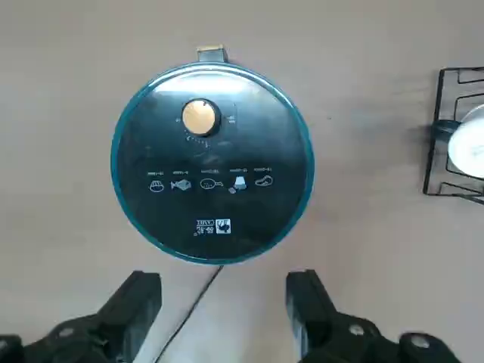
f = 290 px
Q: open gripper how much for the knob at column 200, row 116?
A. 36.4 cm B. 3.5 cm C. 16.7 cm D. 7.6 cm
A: B
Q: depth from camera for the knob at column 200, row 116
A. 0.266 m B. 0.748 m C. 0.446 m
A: A
